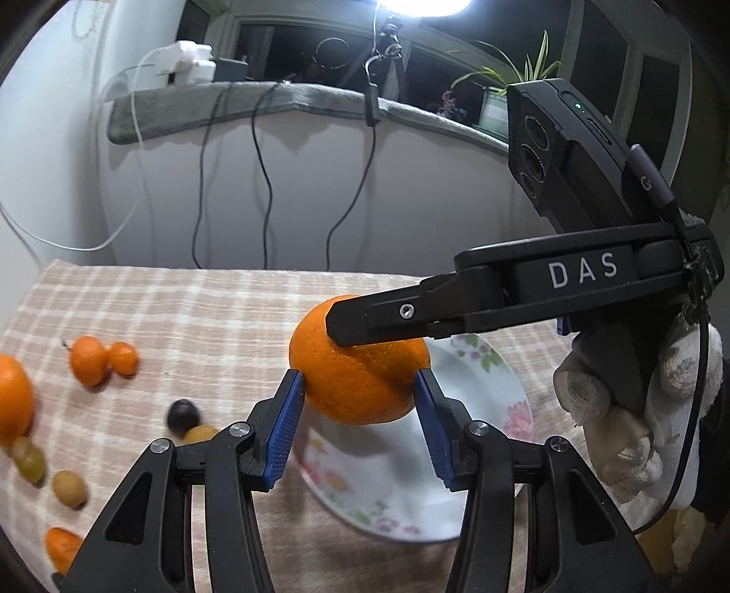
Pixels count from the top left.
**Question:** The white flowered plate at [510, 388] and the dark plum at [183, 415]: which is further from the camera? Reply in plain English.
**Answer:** Of the white flowered plate at [510, 388] and the dark plum at [183, 415], the camera is farther from the white flowered plate.

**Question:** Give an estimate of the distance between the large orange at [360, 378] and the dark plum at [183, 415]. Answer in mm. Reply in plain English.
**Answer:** distance from the large orange at [360, 378] to the dark plum at [183, 415] is roughly 112 mm

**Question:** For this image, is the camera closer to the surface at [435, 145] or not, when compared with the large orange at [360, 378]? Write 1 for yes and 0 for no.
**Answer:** 0

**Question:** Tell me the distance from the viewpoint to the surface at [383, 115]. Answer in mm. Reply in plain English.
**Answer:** The camera is separated from the surface at [383, 115] by 330 mm.

